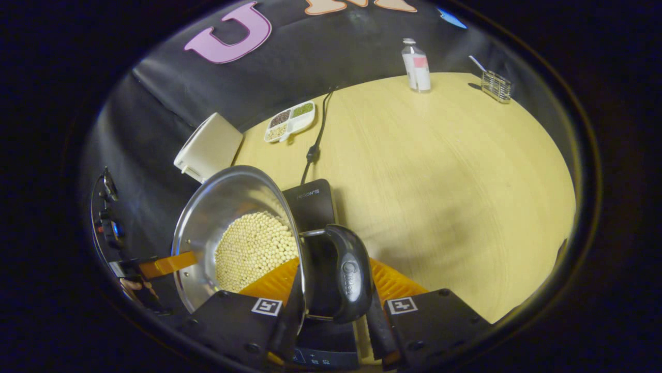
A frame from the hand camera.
the black induction cooktop at <310, 199> distance from lens:
22.4 centimetres
depth of the white toaster at <209, 147>:
38.0 centimetres
distance from camera to the steel pot at <222, 199>:
22.4 centimetres
3D distance between the black induction cooktop at <310, 199> and the round wooden table at <445, 171>:
21.1 centimetres
the round wooden table at <445, 171> camera distance:
21.6 centimetres
the spot at <400, 87> minus the spot at <457, 186> depth:
17.6 centimetres
